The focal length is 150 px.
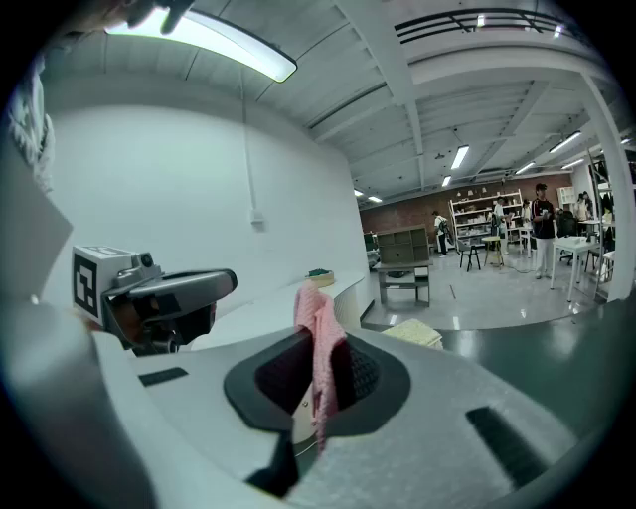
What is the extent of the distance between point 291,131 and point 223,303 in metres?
1.839

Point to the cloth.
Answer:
(312, 304)

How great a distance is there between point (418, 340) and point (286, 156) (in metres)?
1.852

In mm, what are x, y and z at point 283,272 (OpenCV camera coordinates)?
(-298, 186, 1205)

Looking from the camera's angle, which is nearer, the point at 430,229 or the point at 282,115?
the point at 282,115

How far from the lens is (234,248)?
915mm

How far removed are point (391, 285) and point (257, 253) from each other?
2.499 m

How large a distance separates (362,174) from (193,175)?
12.309 ft

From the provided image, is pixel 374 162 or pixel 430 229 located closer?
pixel 374 162

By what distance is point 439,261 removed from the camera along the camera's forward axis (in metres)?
4.047

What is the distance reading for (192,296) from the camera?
10.9 centimetres

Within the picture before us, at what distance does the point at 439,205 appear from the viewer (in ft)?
15.471

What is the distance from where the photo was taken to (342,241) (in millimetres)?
2001

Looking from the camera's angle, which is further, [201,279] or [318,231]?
[318,231]

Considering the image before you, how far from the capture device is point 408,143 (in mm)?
2254

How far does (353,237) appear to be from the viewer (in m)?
2.284

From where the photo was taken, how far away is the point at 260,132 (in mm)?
1127

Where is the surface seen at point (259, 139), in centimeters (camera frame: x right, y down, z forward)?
(-54.3, -100.0, 112.1)
